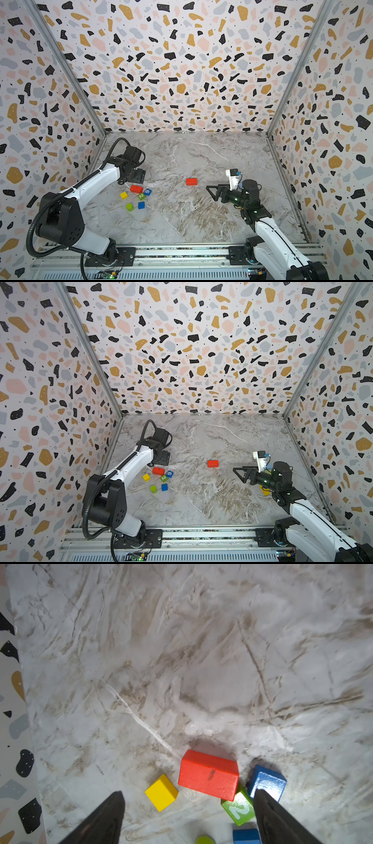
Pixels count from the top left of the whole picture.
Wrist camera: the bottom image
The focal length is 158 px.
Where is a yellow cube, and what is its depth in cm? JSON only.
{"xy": [161, 793], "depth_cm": 19.5}
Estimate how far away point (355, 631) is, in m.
0.148
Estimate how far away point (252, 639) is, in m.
0.169
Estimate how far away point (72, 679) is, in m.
0.226
